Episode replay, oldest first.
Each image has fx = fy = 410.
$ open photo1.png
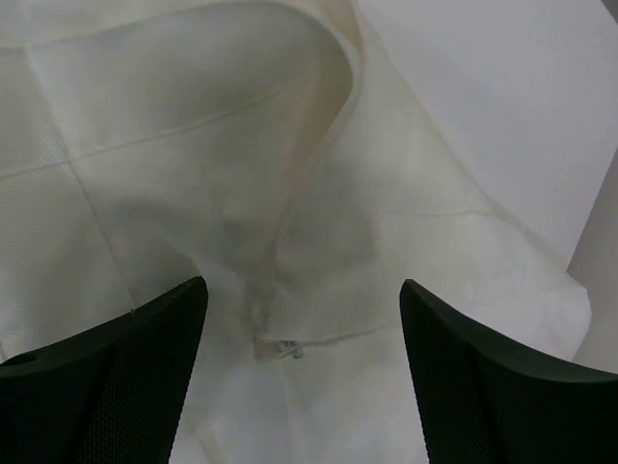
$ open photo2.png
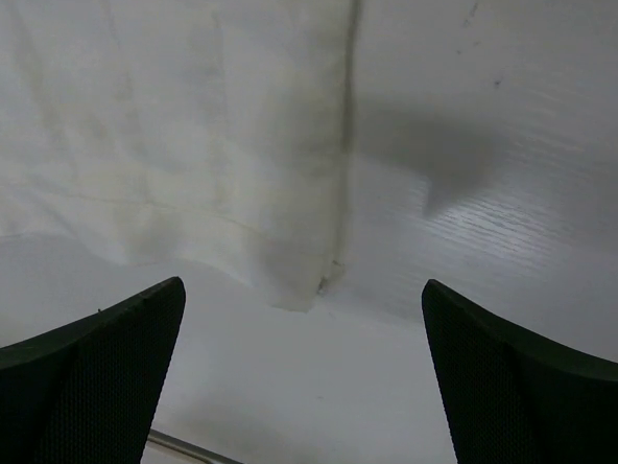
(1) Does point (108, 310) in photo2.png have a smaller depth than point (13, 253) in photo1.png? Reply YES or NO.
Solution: YES.
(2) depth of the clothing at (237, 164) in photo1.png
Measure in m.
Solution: 0.163 m.
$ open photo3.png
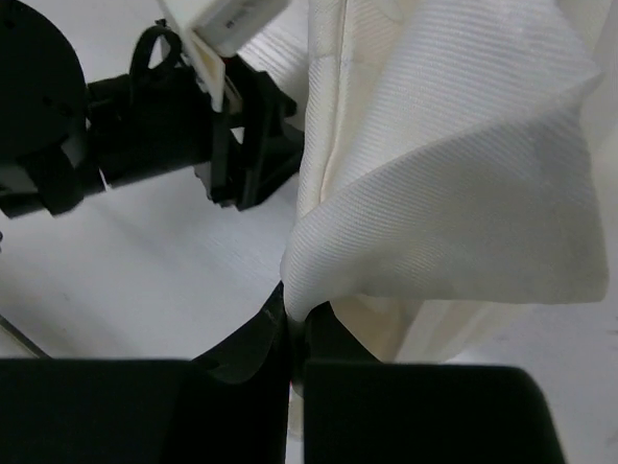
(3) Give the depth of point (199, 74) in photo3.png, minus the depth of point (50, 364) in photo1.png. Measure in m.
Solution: 0.121 m.
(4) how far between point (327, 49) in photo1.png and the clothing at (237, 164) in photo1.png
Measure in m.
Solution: 0.061 m.
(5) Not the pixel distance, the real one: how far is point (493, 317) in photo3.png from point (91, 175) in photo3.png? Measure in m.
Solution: 0.248 m.
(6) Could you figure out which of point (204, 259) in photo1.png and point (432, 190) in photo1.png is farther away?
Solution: Point (432, 190) in photo1.png.
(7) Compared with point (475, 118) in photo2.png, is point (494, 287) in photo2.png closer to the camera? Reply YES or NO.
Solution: NO.
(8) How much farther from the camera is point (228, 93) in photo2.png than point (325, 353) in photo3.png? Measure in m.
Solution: 0.079 m.
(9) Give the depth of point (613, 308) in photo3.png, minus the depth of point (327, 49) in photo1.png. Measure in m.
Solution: 0.133 m.
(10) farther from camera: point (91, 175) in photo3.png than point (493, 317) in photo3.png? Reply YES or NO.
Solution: NO.
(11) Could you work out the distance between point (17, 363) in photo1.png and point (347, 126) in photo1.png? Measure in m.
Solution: 0.149 m.
